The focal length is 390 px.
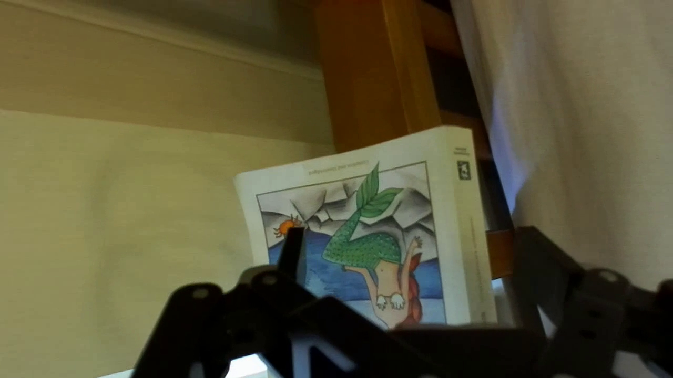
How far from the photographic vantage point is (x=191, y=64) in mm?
286

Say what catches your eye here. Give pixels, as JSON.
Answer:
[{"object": "bunk post", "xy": [363, 78]}]

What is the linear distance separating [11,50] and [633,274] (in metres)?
0.378

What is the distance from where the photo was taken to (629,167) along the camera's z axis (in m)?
0.225

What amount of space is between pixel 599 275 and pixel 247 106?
0.845ft

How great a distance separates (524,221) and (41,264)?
12.39 inches

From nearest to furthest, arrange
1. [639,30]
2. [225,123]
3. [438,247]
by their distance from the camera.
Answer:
[438,247] → [639,30] → [225,123]

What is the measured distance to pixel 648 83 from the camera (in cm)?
21.6

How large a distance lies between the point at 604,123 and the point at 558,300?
16.3cm

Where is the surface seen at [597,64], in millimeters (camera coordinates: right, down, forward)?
(161, -79, 240)

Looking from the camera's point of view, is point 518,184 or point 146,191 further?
point 518,184

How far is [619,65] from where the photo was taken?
229 mm

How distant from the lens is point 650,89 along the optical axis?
21.5cm

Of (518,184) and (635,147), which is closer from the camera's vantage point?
(635,147)

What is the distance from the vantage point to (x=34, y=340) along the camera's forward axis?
0.184 m

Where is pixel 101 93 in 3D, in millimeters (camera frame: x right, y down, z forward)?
(-148, -61, 240)

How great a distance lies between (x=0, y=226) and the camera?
186 mm

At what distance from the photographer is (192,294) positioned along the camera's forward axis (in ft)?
0.343
